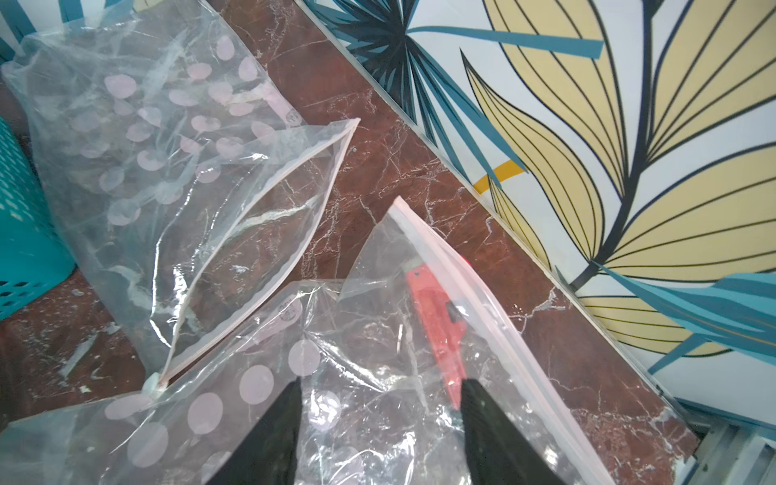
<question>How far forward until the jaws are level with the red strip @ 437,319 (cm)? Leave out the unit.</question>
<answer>11.6</answer>
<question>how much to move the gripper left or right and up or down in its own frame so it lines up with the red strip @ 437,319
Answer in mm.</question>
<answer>right: 46, down: 72</answer>
